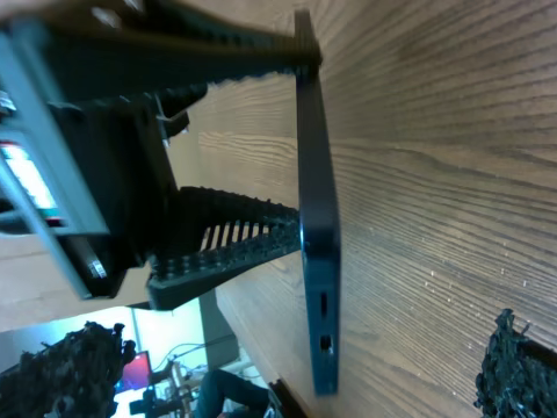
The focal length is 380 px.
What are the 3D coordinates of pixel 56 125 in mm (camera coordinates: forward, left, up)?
(107, 61, 23)

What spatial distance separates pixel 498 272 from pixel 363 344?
16.9 centimetres

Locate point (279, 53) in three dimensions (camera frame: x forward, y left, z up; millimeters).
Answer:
(112, 0, 46)

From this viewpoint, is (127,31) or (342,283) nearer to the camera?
(127,31)

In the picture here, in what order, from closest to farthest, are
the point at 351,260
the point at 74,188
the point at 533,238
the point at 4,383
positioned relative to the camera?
1. the point at 4,383
2. the point at 74,188
3. the point at 533,238
4. the point at 351,260

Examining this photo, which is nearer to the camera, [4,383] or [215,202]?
[4,383]

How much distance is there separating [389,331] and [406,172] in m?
0.131

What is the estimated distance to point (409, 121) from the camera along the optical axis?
242 mm

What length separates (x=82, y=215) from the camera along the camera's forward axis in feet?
0.422

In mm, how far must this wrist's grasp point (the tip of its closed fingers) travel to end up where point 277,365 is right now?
511

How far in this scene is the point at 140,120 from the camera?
160 mm

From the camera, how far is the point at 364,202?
30.1cm

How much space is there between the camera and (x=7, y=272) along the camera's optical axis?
2.649ft

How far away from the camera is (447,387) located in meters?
0.245

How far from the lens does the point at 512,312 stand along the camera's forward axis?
19.2cm

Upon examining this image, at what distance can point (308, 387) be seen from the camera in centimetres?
46.6

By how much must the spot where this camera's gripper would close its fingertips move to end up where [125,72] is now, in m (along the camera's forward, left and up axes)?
(0.009, 0.047, 0.071)

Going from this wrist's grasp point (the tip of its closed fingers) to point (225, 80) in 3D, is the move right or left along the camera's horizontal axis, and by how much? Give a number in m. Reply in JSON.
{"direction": "left", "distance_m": 0.022}

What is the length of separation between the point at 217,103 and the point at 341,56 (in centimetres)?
39.2

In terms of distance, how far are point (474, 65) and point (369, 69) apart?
3.63 inches

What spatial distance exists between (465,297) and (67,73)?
224 millimetres

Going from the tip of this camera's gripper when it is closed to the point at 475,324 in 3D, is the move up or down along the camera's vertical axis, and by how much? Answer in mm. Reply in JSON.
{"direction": "down", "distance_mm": 35}

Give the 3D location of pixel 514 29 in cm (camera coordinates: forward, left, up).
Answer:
(17.0, -11.3, 8.6)

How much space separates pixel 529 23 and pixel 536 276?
120 millimetres

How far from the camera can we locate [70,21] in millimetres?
96

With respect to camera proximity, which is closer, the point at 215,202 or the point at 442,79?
the point at 215,202

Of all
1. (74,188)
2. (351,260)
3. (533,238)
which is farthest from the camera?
(351,260)
